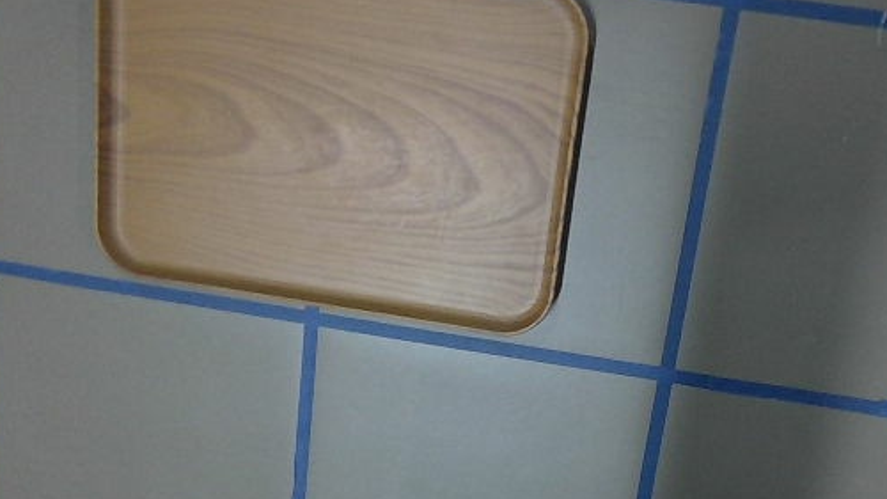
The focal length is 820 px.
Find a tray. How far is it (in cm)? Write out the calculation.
Position in the image: (332, 130)
Opposite edges: (100, 100), (573, 163)
Apparent span = √((573 − 100)² + (163 − 100)²) = 477 px
Physical span ≈ 30.9 cm
Distance from the camera = focal length × physical span / apparent span = 820 × 30.9 / 477 = 53.1 cm
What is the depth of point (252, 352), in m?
0.563
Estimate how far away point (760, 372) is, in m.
0.532
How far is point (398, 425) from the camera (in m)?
0.565
